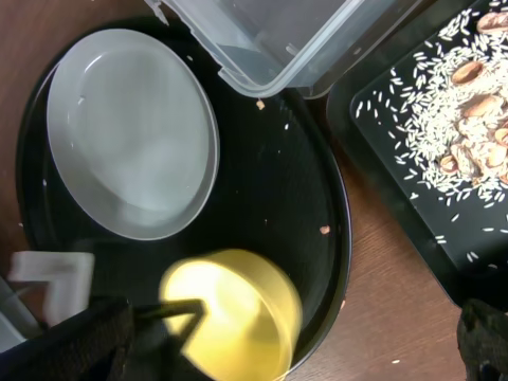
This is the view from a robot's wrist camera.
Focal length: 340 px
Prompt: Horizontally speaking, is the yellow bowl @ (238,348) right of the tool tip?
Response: No

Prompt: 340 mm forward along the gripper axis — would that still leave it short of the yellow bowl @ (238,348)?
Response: No

